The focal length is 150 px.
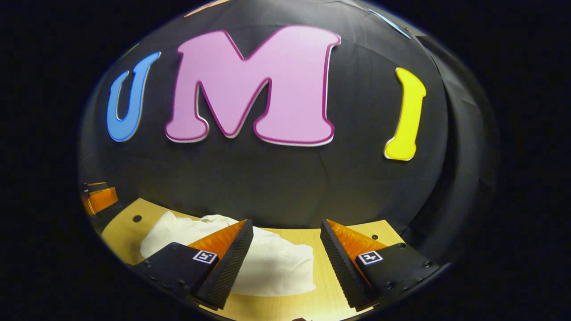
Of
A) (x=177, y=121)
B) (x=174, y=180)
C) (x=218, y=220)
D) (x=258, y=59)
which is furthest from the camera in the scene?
(x=218, y=220)

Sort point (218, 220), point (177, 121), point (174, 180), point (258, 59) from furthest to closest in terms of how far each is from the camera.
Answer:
point (218, 220)
point (174, 180)
point (177, 121)
point (258, 59)

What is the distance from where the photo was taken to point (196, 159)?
0.993ft

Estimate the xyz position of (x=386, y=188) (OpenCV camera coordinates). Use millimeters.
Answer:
(346, 95, 403)

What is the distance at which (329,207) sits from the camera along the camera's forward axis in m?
0.401

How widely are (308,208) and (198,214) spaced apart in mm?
375

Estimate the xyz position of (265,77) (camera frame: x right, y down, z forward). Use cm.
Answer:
(-4.2, -19.3, 23.2)

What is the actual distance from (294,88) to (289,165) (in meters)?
0.192

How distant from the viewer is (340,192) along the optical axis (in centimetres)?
38.1

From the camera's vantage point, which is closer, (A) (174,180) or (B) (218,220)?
(A) (174,180)

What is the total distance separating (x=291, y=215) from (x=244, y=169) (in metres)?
0.212

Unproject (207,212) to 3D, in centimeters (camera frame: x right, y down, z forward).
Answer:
(-26.2, 18.3, 39.5)

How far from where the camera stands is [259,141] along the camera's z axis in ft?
0.964

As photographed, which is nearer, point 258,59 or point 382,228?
point 258,59

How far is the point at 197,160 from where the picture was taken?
0.304 m

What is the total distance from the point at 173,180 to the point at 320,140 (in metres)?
0.429

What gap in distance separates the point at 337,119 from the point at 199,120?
0.993ft

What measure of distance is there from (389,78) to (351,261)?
456mm

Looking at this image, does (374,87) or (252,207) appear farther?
(252,207)

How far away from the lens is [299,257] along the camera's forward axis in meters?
0.297

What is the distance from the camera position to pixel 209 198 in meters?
0.364

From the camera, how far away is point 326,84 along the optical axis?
0.245 metres

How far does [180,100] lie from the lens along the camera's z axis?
226mm
